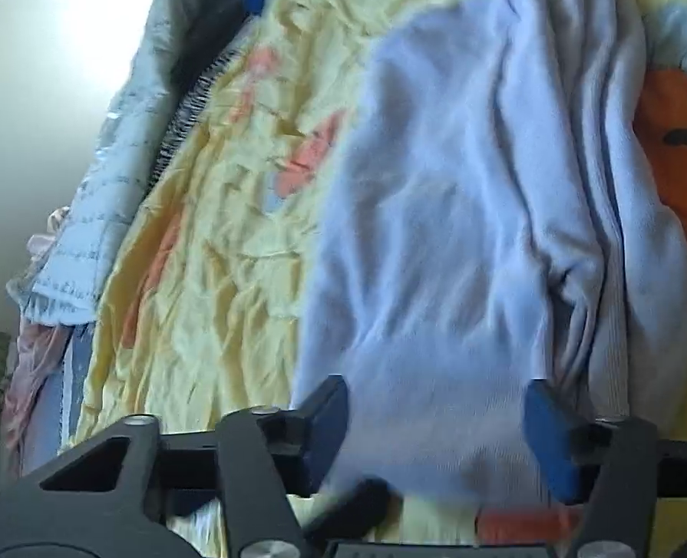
* **the surface at (360, 57)/the surface at (441, 23) farther from lens:** The surface at (360, 57).
* **the surface at (145, 360)/the surface at (474, 301) farther from lens:** The surface at (145, 360).
* **the surface at (602, 5)/the surface at (686, 106) farther from lens:** The surface at (602, 5).
* **the surface at (420, 16) distance from viewpoint:** 31.2 cm.
